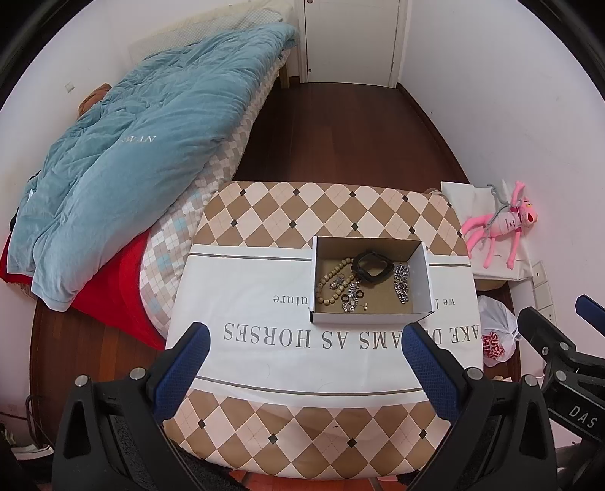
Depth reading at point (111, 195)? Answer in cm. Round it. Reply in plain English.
Point (111, 195) sits about 32 cm away.
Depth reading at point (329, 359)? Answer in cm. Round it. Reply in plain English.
Point (329, 359) sits about 33 cm away.
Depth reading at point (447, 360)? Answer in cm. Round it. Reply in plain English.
Point (447, 360) sits about 7 cm away.
